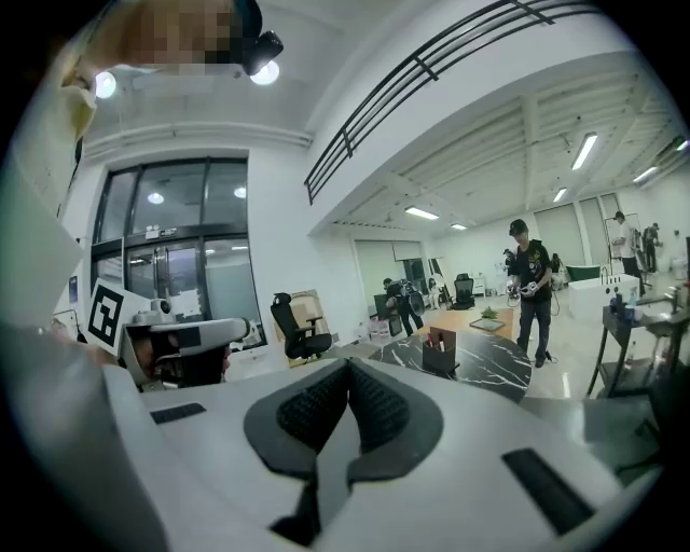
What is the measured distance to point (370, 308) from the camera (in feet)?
15.138

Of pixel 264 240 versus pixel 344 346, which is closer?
pixel 264 240

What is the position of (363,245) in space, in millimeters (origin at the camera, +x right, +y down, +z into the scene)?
(478, -946, 4844)

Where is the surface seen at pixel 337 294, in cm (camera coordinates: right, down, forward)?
(-24.1, 44.1, 390.9)

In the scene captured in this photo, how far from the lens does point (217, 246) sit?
2853mm

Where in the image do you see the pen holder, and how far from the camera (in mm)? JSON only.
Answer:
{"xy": [437, 354], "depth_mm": 690}

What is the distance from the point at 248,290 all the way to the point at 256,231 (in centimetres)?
123.5

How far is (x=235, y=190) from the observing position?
3.116 meters

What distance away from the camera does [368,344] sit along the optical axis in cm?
361.9

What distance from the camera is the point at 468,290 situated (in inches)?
146.84

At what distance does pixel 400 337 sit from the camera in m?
3.888

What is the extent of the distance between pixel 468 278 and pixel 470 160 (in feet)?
9.527

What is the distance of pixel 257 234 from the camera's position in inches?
120.09

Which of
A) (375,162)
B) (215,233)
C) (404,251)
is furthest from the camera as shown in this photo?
(404,251)

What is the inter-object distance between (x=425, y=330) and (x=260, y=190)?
412.5 centimetres

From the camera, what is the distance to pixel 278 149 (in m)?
3.441

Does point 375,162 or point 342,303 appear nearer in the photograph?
point 375,162

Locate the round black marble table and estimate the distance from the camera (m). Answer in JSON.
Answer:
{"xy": [487, 368], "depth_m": 0.546}

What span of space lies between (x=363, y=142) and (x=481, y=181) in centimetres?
258.9
